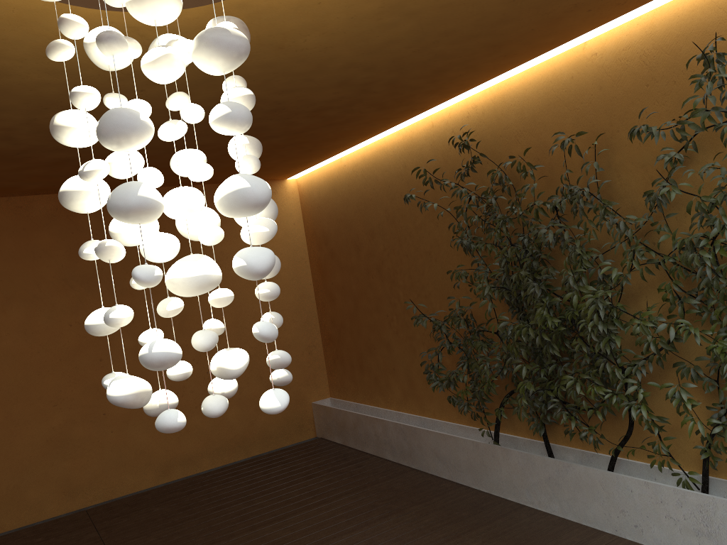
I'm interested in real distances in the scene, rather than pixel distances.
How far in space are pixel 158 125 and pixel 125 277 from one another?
2543mm

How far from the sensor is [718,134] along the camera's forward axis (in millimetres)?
3227

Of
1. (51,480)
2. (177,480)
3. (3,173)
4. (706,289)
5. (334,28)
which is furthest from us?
(177,480)

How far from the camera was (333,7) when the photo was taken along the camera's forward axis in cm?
277

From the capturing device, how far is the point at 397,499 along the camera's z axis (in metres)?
4.94

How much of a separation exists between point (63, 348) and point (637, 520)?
5.07 m

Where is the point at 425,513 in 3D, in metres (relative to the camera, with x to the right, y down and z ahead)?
(0.45, 1.75, 4.58)

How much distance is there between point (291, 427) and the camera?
712 cm

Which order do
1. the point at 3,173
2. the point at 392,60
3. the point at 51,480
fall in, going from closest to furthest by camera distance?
1. the point at 392,60
2. the point at 3,173
3. the point at 51,480

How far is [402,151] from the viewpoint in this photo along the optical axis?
554 cm

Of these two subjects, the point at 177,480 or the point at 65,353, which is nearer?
the point at 65,353

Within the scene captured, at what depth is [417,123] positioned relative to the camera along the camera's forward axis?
531 centimetres

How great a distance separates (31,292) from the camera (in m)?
5.88

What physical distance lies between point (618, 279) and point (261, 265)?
2374 mm

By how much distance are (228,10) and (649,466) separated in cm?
344

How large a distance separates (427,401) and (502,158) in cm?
236

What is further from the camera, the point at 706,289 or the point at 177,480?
the point at 177,480

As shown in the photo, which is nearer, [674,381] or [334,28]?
[334,28]

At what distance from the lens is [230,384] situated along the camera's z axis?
216 cm

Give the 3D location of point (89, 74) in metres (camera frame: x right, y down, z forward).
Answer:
(-1.35, -0.98, 3.11)

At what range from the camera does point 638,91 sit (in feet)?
11.7

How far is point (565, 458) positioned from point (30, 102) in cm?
402

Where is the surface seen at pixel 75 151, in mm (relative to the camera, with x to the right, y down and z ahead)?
(-2087, -877, 4563)
